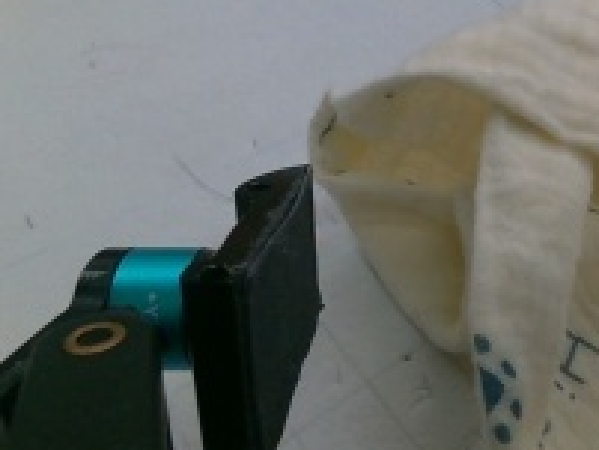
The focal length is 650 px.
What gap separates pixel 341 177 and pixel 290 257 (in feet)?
0.15

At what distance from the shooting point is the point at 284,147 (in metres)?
0.21

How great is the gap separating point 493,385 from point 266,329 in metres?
0.04

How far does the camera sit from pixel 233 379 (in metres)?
0.07

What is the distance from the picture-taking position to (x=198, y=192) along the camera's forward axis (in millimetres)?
196

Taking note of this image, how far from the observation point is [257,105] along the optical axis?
0.22m

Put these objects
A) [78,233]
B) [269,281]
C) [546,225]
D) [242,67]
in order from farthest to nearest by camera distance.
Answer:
[242,67], [78,233], [546,225], [269,281]

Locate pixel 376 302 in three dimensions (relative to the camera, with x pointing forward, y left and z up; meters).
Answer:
(0.168, -0.020, -0.020)

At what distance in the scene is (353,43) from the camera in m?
0.24

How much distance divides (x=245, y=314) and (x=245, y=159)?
135mm

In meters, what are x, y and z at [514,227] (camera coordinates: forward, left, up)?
(0.099, -0.034, -0.001)

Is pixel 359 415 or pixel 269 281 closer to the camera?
pixel 269 281

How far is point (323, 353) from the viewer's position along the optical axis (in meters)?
0.16

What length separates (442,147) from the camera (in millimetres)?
119

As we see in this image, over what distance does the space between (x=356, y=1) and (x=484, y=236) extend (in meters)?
0.19

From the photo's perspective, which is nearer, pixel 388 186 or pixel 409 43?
pixel 388 186

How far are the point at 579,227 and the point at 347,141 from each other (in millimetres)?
47

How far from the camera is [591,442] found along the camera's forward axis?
0.12 m

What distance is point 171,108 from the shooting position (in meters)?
0.22

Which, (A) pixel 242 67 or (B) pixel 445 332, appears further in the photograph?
(A) pixel 242 67

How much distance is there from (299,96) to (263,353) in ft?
0.52

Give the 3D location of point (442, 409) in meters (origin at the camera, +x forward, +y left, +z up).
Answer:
(0.148, -0.033, -0.042)

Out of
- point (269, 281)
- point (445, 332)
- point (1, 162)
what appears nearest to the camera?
point (269, 281)
